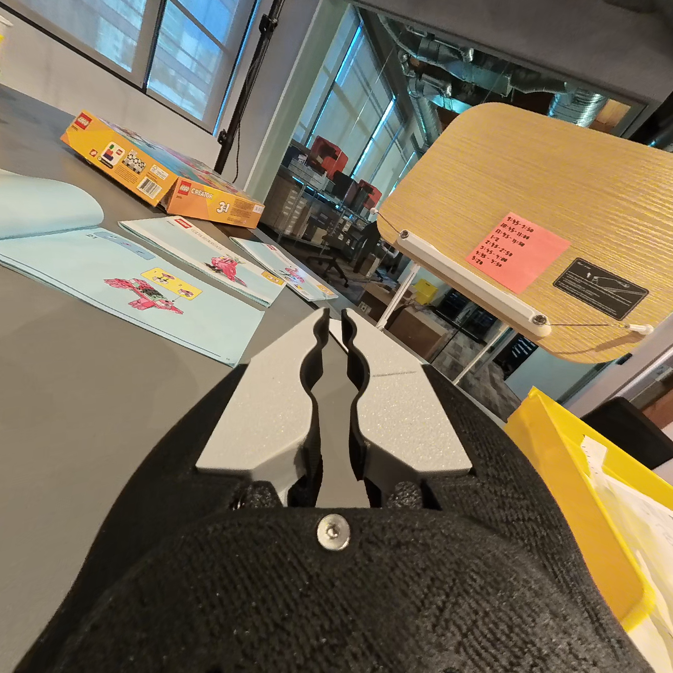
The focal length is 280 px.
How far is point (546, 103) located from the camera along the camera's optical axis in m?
3.120

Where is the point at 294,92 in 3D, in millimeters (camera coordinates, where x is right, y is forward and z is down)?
(-440, 2965, -2563)

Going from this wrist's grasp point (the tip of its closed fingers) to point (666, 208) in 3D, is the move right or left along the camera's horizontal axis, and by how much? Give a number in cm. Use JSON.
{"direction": "right", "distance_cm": 33.7}

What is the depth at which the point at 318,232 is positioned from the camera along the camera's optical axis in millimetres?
4404

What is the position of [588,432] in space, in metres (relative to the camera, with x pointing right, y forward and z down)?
(0.277, 0.311, 0.106)

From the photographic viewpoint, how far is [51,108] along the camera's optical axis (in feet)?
1.897

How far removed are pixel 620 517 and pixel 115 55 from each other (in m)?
3.599

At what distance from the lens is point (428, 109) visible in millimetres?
4475

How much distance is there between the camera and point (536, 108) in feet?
10.444

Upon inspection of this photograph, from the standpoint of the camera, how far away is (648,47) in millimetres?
1814

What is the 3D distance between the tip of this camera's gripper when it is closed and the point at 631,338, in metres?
0.316

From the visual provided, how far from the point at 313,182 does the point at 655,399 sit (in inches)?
152.39

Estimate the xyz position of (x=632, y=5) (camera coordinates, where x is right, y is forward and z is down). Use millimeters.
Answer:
(1883, 1798, -2106)

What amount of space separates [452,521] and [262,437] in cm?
4.5

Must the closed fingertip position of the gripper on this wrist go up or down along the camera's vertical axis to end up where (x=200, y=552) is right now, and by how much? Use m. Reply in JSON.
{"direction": "down", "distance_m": 0.050}

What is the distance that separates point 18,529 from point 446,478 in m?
0.153

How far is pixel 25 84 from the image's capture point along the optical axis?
1.898 m

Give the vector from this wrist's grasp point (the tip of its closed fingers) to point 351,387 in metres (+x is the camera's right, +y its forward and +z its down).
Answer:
(0.017, 0.165, 0.071)

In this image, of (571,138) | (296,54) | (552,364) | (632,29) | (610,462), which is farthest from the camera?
(552,364)

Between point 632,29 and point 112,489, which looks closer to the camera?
point 112,489

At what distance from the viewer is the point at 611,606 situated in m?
0.111

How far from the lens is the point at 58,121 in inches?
20.85

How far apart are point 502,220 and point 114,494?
0.435m

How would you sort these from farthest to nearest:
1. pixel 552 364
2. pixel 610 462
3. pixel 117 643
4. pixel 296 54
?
pixel 552 364 > pixel 296 54 > pixel 610 462 > pixel 117 643

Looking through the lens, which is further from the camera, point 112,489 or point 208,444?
point 112,489

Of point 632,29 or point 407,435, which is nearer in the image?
point 407,435

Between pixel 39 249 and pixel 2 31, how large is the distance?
50.6 centimetres
